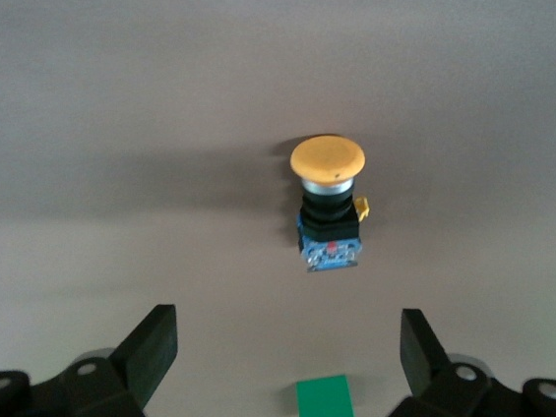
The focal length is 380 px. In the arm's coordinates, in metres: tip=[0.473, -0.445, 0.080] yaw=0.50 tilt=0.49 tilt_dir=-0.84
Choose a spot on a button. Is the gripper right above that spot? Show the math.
Button: at (329, 203)
Spot straight below the gripper: (278, 209)
Offset right in the image ≈ 0.027 m
Offset up in the image ≈ 0.024 m
Image right, in the arm's axes = (cos(yaw), sin(yaw)) = (cos(0.50), sin(0.50)) = (0.878, 0.479)
Image up, in the arm's axes = (-sin(yaw), cos(yaw)) = (-0.479, 0.878)
Move = offset right × image right + offset up × image up = 0.027 × (0.878, 0.479) + 0.024 × (-0.479, 0.878) = (0.012, 0.034) m
Target = tip + move = (0.473, -0.445) + (0.012, 0.034) = (0.485, -0.411) m
Distance to move = √(0.012² + 0.034²) = 0.036 m
Lined up (within 0.02 m)? 0.036 ≥ 0.02, so no
